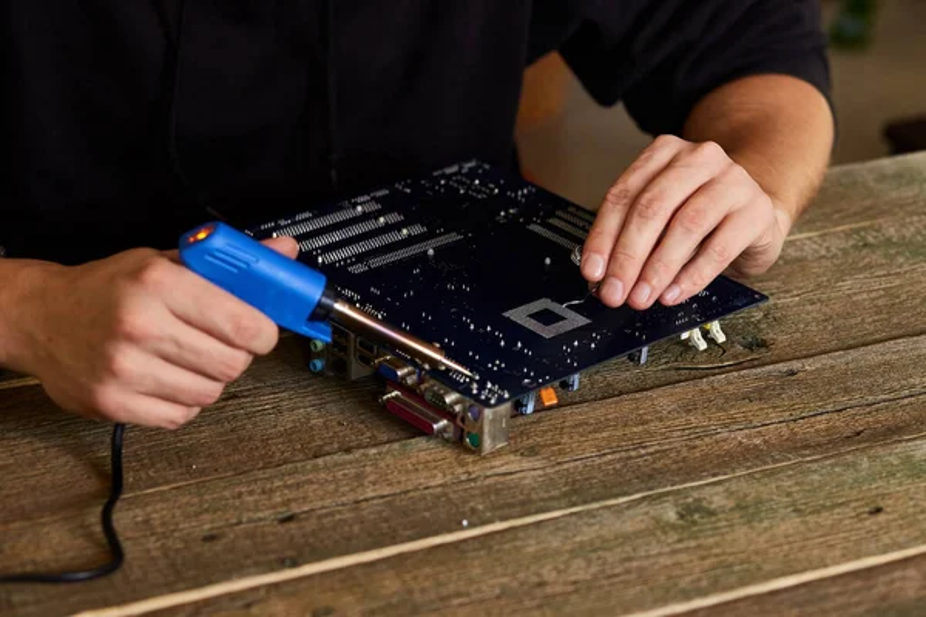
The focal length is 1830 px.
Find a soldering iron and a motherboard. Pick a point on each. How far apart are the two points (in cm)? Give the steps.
Soldering iron: at (292, 290), depth: about 92.8 cm
Motherboard: at (479, 295), depth: about 102.2 cm
Difference across the image: about 9.6 cm
Depth difference = 102.2 - 92.8 = 9.4 cm
Straight-line distance = sqrt(difference across the image^2 + depth difference^2) = sqrt(9.6^2 + 9.4^2) = 13.4 cm
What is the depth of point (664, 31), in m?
1.362
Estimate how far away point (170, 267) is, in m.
0.914
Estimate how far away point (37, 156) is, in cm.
124.4
